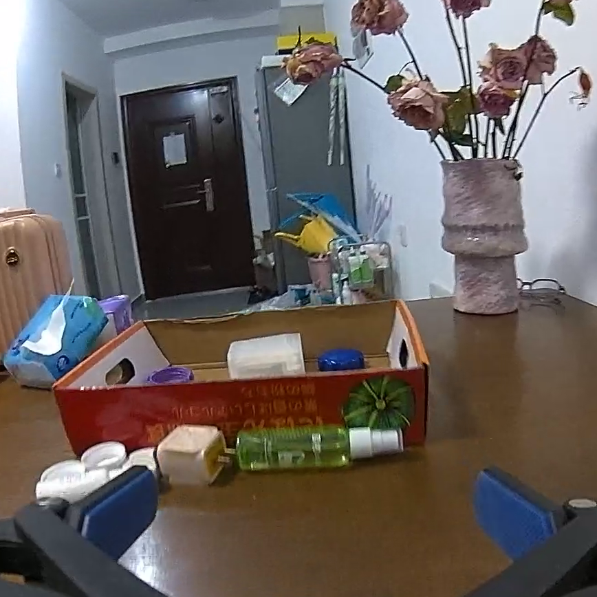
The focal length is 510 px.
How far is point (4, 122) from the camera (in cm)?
241.3
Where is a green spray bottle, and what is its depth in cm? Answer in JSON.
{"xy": [309, 448], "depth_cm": 38.8}
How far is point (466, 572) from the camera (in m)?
0.27
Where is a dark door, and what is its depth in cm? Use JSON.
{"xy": [186, 185], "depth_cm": 479.7}
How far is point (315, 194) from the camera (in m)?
3.05
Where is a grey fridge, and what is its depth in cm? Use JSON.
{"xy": [307, 144], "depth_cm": 313.9}
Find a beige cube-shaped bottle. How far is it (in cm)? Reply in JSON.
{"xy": [192, 454], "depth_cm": 37.9}
